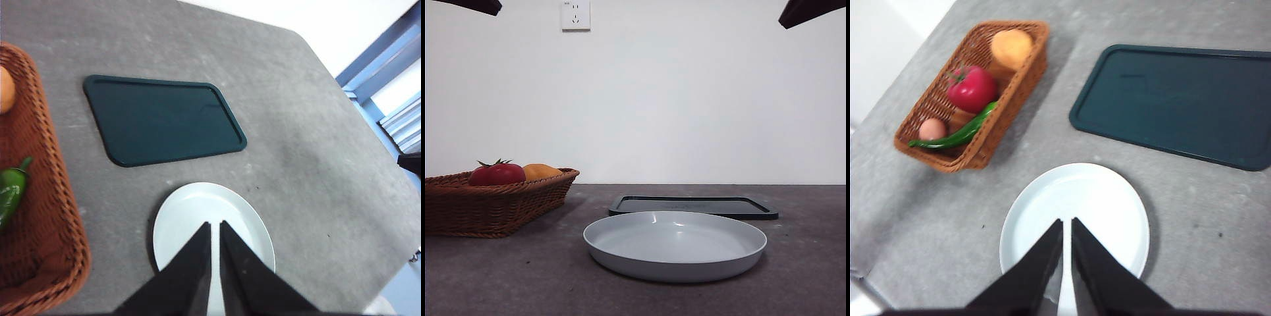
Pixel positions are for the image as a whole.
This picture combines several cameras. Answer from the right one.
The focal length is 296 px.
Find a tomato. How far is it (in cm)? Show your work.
Pixel: (972, 89)
Edge pixels: (952, 103), (989, 73)
Size in the image = sqrt((989 - 952)**2 + (103 - 73)**2) = 48 px
True size ~ 7.9 cm
Distance = focal length * true size / size in the image = 296 * 7.9 / 48 = 48.7 cm
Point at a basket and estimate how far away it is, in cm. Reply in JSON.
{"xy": [1021, 69], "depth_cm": 45.1}
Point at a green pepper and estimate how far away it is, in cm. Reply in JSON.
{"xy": [958, 134], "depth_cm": 46.7}
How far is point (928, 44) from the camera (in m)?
0.749
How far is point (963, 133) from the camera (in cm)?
46.4
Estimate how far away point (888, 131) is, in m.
0.630
